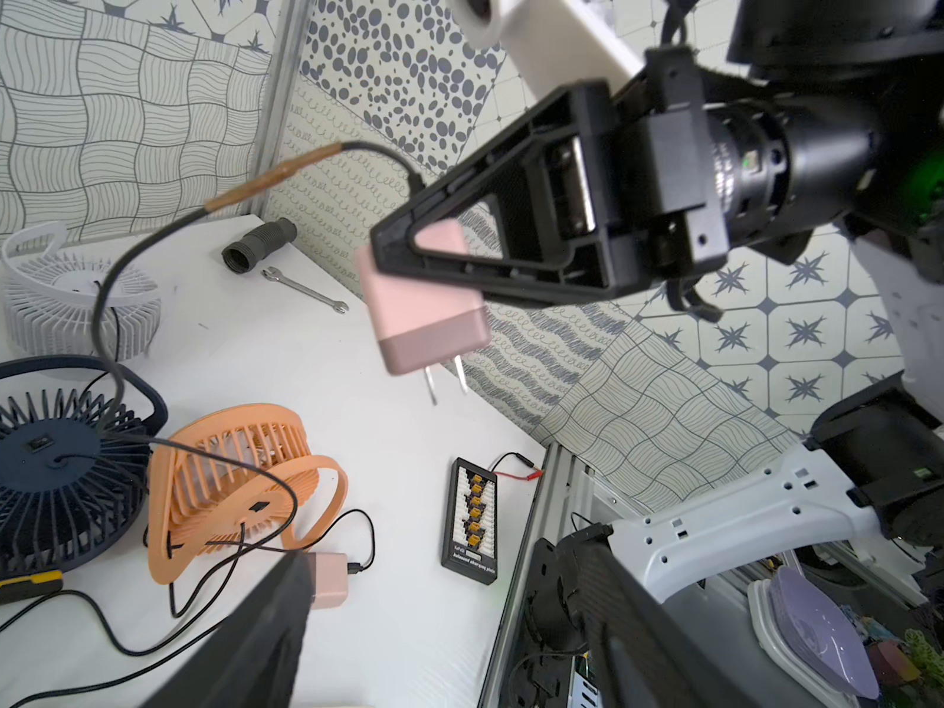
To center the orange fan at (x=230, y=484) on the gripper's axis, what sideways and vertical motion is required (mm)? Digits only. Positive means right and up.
[-171, -146]
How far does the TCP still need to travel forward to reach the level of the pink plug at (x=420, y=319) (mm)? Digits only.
71
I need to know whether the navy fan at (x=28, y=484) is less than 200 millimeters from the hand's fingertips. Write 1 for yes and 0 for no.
0
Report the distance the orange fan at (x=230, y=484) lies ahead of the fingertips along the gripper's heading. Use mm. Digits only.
172
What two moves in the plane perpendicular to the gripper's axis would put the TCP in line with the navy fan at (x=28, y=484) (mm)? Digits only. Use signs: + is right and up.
[-301, -125]
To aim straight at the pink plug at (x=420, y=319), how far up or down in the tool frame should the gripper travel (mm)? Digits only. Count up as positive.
+31
